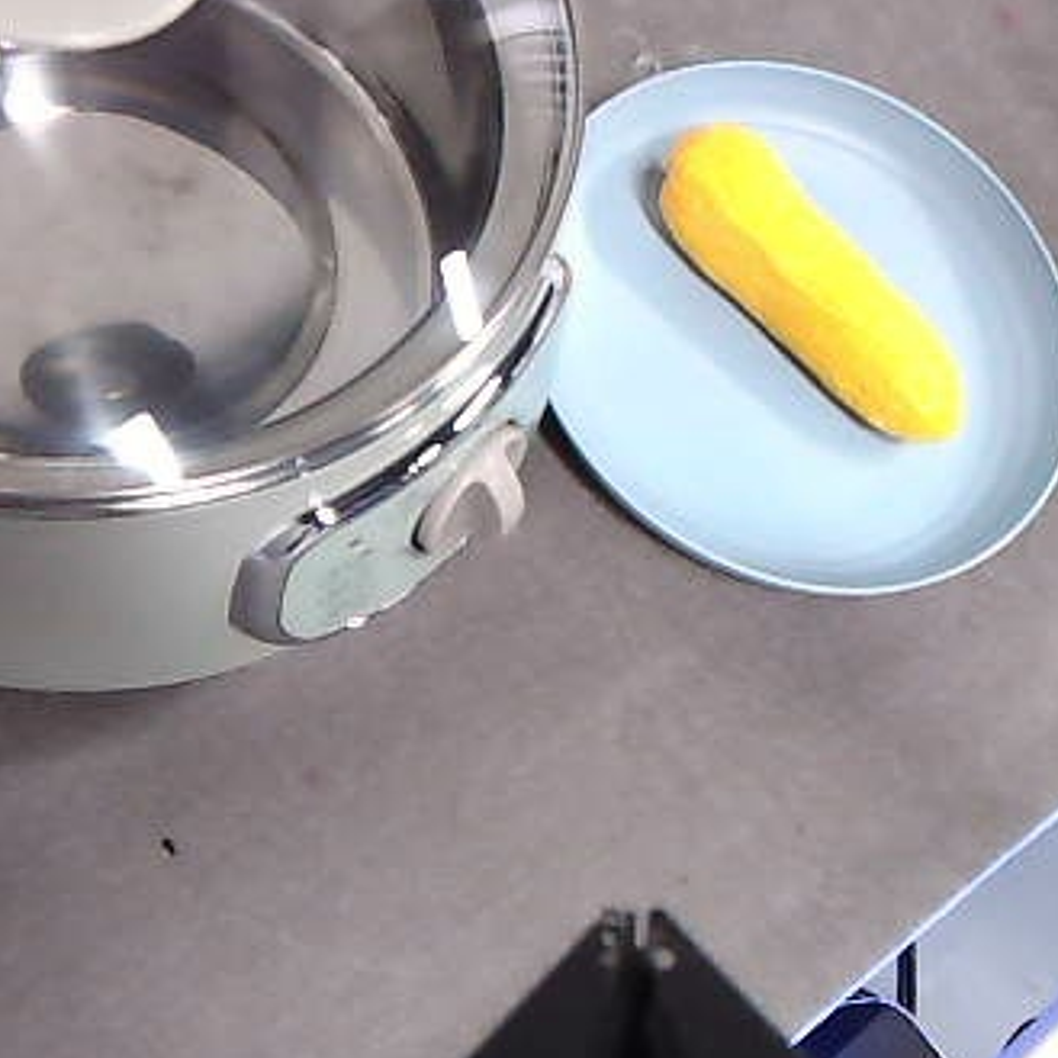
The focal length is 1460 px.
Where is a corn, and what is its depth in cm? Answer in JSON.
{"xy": [744, 213], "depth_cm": 49.0}
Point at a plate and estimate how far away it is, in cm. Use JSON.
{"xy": [686, 406], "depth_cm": 48.9}
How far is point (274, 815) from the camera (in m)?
0.42
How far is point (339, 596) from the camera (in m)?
0.37
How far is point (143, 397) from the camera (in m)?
0.42
